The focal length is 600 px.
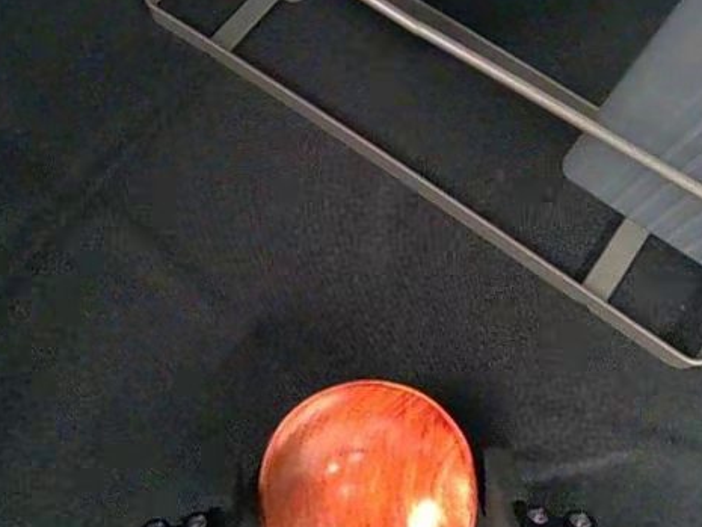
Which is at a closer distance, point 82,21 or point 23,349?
point 23,349

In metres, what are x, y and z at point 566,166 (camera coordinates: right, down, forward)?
(0.061, -0.027, 0.170)

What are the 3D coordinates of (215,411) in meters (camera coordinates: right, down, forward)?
(-0.046, 0.050, 0.198)

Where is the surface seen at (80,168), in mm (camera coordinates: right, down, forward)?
(-101, -36, 217)

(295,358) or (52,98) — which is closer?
(295,358)

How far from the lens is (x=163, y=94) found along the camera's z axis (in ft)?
0.737

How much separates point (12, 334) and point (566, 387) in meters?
0.191

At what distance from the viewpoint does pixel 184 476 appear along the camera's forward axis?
7.61 inches

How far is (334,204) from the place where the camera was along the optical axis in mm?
215

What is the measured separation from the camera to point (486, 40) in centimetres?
23.4

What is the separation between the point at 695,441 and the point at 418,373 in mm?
91

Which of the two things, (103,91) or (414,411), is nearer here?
(414,411)

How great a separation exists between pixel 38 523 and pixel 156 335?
0.070 m

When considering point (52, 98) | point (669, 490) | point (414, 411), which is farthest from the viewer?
point (52, 98)

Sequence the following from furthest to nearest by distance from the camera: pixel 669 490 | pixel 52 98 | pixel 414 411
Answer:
pixel 52 98 → pixel 669 490 → pixel 414 411

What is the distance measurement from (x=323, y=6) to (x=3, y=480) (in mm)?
209

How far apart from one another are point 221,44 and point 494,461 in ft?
0.585

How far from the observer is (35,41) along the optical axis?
229 millimetres

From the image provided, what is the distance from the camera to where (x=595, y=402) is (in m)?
0.200

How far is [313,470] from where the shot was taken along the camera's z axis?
0.176m

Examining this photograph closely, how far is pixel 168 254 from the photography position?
0.689ft

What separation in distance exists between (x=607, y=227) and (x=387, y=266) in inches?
3.14

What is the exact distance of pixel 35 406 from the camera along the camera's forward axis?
19.7 centimetres
